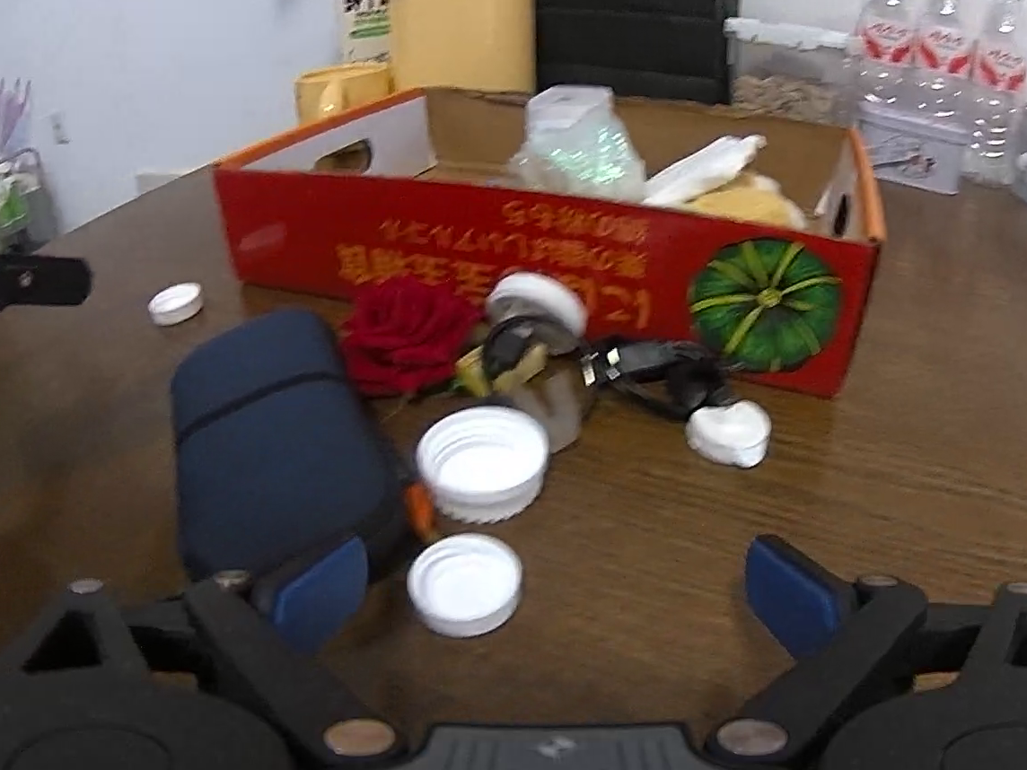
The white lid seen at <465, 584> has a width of three centimetres.
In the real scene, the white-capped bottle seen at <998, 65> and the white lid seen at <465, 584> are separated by sixty-nine centimetres, point to point.
